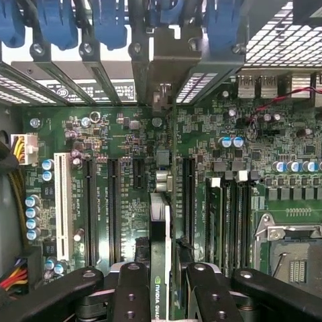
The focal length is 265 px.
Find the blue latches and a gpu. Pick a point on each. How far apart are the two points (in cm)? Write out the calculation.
Blue latches: at (56, 20), depth ≈ 9.2 cm
Gpu: at (161, 248), depth ≈ 13.8 cm
Difference in the image plane ≈ 10.3 cm
Depth difference = 13.8 - 9.2 = 4.6 cm
Straight-line distance = √(difference in the image plane² + depth difference²) = √(10.3² + 4.6²) = 11.3 cm
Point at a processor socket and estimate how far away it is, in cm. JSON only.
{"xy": [298, 258], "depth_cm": 22.5}
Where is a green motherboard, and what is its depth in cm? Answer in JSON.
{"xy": [103, 168], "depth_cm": 21.9}
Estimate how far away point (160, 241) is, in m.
0.138
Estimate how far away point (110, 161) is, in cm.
21.8
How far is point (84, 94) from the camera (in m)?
0.179
